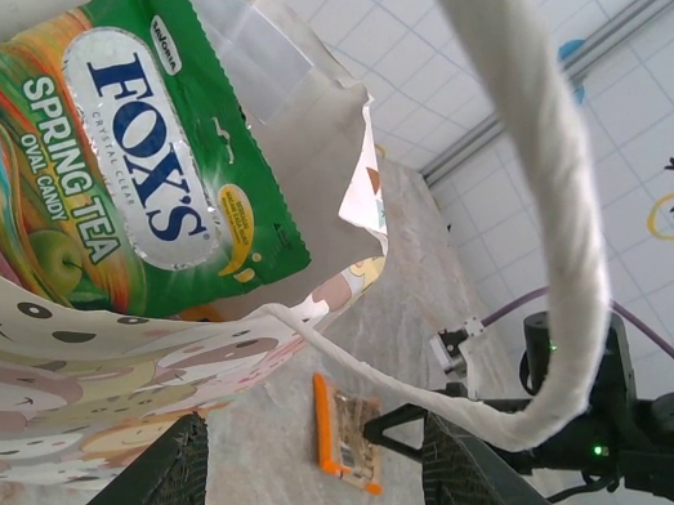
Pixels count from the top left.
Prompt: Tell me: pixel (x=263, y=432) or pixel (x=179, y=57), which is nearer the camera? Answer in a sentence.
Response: Pixel (x=179, y=57) is closest.

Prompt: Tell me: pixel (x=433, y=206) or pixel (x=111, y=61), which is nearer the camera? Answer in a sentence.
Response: Pixel (x=111, y=61) is closest.

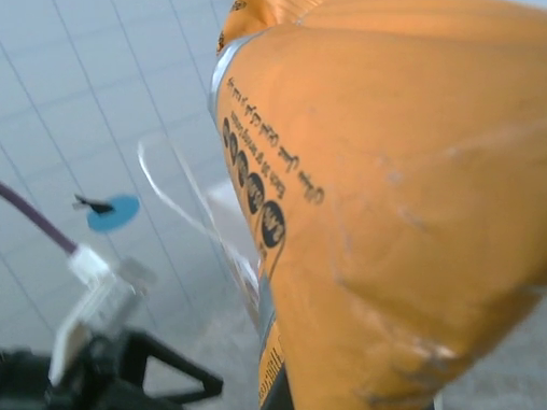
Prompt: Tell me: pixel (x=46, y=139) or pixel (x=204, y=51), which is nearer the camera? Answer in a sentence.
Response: Pixel (x=46, y=139) is closest.

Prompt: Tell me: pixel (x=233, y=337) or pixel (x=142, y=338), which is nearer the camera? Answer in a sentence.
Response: Pixel (x=142, y=338) is closest.

